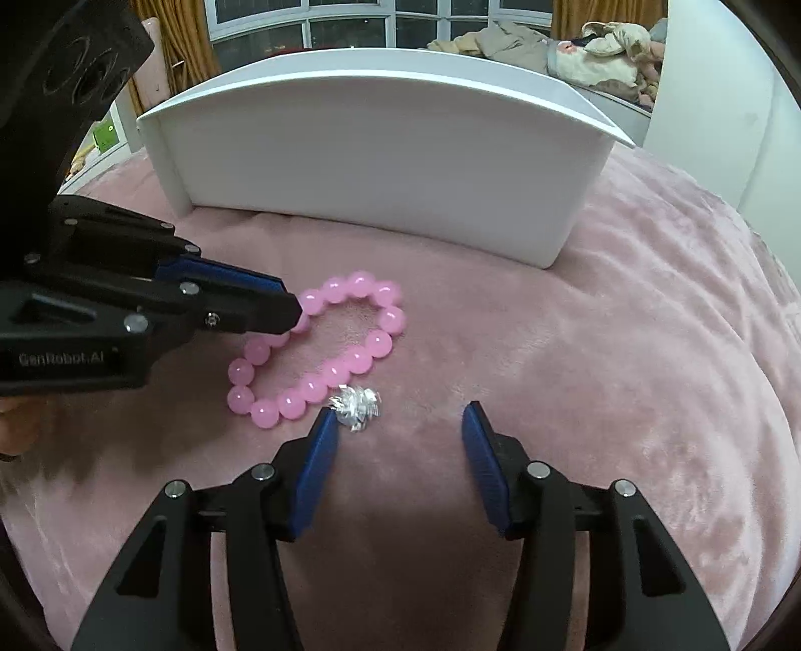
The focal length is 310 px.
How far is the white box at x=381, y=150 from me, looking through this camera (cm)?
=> 12.7 cm
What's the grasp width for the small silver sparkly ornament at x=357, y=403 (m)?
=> 0.017 m
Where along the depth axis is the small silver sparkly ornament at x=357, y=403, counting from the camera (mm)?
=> 112 mm
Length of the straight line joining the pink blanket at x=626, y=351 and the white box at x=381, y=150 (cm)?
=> 14.7 cm
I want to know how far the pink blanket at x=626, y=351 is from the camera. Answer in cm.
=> 11.3 cm
